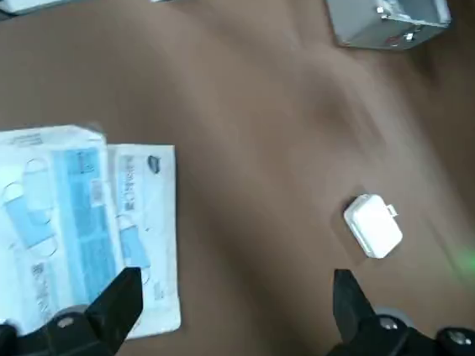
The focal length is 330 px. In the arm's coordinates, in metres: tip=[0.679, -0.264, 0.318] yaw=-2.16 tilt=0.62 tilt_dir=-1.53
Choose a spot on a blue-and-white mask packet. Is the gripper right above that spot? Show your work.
Blue-and-white mask packet: at (80, 214)
Going straight down, the gripper lands at: (137, 254)
Gap right in the picture ≈ -0.068 m
Gap up in the picture ≈ 0.046 m
Picture right, in the arm's axes = (cos(yaw), sin(yaw)) = (cos(-2.16), sin(-2.16)) = (-0.556, -0.831)
Picture up, in the arm's axes = (-sin(yaw), cos(yaw)) = (0.831, -0.556)
Move = gap right · picture right + gap up · picture up = -0.068 · (-0.556, -0.831) + 0.046 · (0.831, -0.556) = (0.076, 0.031) m
Target = tip + move = (0.679, -0.264) + (0.076, 0.031) = (0.755, -0.233) m
Length of the move = √(0.076² + 0.031²) = 0.082 m
Lined up (within 0.02 m)? 0.082 ≥ 0.02, so no
